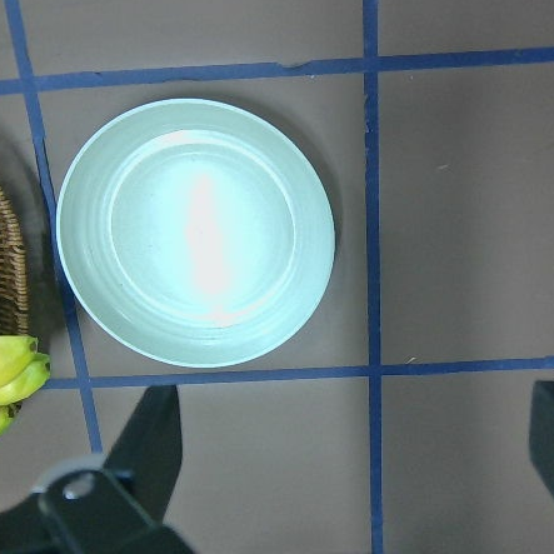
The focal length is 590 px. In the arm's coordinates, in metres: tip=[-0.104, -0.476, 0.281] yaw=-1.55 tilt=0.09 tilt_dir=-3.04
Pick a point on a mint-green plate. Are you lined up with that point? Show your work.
Mint-green plate: at (195, 229)
Where the gripper would land: (333, 193)
Error right in the picture ~ -0.101 m
Error up in the picture ~ -0.023 m
Picture right, in the arm's axes = (cos(yaw), sin(yaw)) = (cos(-1.55), sin(-1.55)) = (0.021, -1.000)
Picture up, in the arm's axes = (-sin(yaw), cos(yaw)) = (1.000, 0.021)
Move = error right * picture right + error up * picture up = -0.101 * (0.021, -1.000) + (-0.023) * (1.000, 0.021) = (-0.025, 0.101) m
New position = tip + move = (-0.104, -0.476) + (-0.025, 0.101) = (-0.129, -0.375) m
Distance to move = sqrt((-0.025)**2 + 0.101**2) = 0.104 m
Lined up (within 0.02 m)? 0.104 >= 0.02, so no
